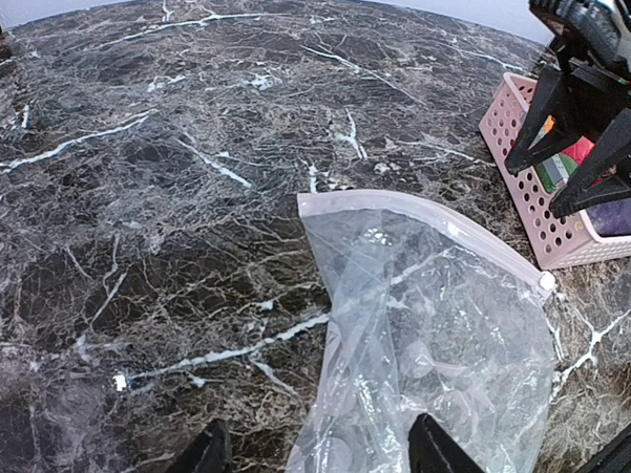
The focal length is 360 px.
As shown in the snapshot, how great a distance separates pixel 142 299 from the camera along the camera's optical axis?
0.759 feet

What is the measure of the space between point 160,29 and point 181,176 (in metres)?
0.254

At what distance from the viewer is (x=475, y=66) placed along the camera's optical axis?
482mm

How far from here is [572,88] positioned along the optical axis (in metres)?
0.186

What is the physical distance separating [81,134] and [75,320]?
18.2 centimetres

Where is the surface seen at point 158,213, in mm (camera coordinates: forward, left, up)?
(265, 124, 19)

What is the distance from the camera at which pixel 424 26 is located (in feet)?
1.679

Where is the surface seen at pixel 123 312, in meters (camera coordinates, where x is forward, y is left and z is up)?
(0.224, 0.134, -0.052)

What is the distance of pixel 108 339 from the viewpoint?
213mm

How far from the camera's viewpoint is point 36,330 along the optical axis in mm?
201

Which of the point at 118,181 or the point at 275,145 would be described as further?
the point at 275,145

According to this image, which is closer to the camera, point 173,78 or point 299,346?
point 299,346

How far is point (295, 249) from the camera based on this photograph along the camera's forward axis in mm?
273

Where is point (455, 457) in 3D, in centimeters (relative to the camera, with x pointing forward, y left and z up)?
(6.6, -3.1, -4.9)

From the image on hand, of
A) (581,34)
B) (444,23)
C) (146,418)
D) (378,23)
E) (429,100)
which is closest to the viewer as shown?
(581,34)

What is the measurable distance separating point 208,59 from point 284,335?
31.4 cm

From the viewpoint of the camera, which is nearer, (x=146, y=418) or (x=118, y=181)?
(x=146, y=418)

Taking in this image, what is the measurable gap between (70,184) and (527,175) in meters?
0.430

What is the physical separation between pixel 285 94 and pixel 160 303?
0.795 feet

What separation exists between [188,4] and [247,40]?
139mm

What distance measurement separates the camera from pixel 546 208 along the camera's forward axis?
29.6 centimetres

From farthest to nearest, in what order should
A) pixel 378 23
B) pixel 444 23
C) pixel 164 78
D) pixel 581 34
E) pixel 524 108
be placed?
1. pixel 444 23
2. pixel 378 23
3. pixel 164 78
4. pixel 524 108
5. pixel 581 34

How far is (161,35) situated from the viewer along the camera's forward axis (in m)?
0.378
